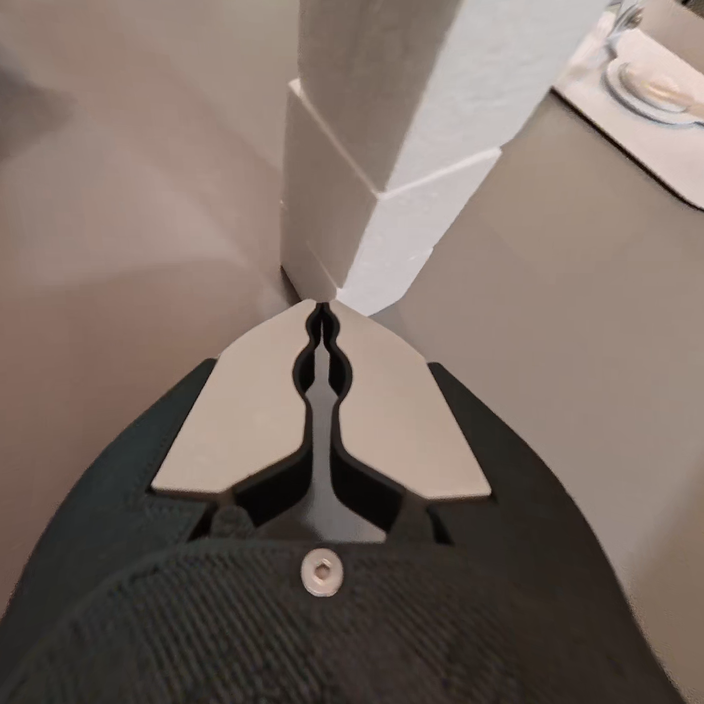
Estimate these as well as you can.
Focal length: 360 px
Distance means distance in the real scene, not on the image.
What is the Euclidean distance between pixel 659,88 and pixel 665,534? 347 millimeters
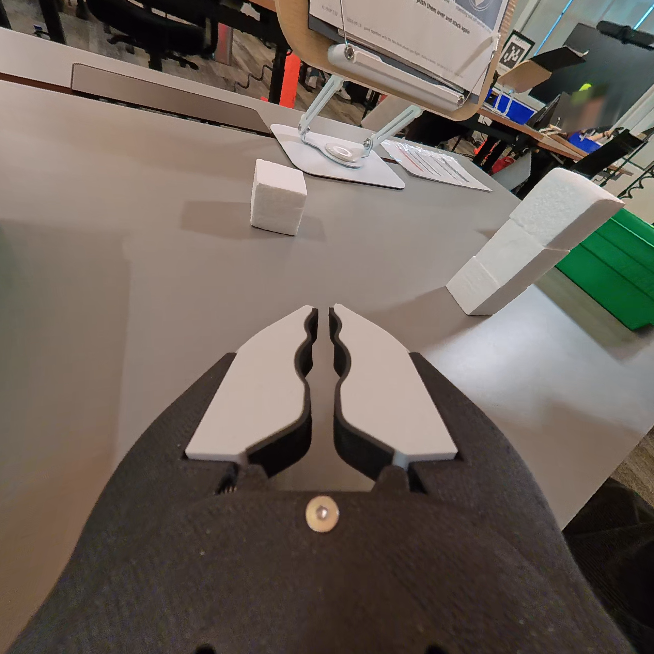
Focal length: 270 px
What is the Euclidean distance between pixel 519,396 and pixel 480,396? 50 millimeters
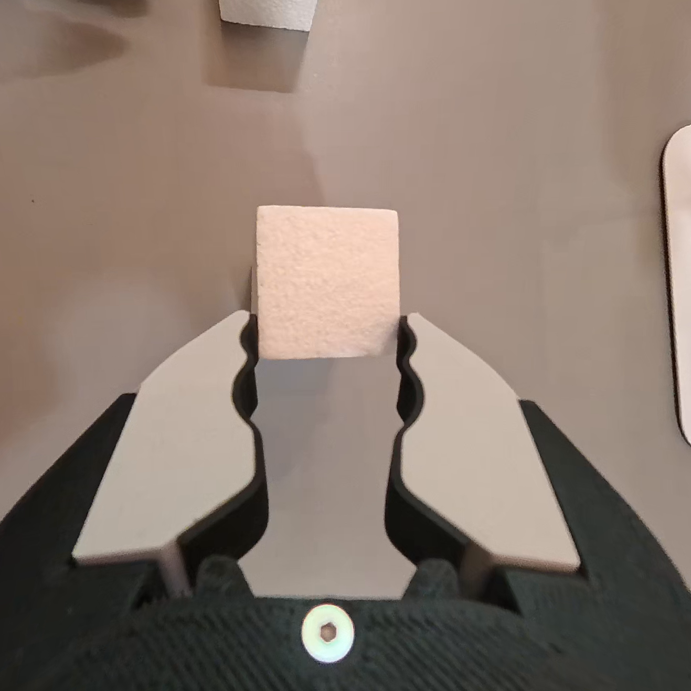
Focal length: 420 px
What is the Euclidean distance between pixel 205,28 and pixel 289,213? 168 millimeters
